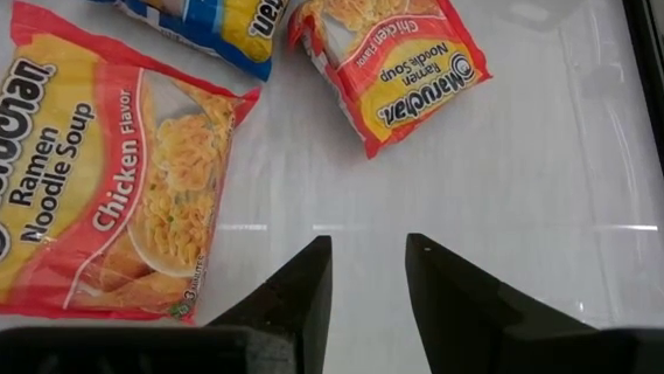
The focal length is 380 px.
Operator: Estimate, in the real 3D scene, the distance from pixel [226, 262] to pixel [223, 272]. (Unit: cm)
Robot: 0.6
Operator: depth check: pixel [226, 262] beyond pixel [623, 268]? Answer yes or no.
Robot: no
Operator: Which is at a greater distance from the camera, pixel [442, 22] or pixel [223, 272]?
Robot: pixel [442, 22]
Operator: Which is nearer to us in this shot, pixel [286, 85] or pixel [493, 134]?
Robot: pixel [286, 85]
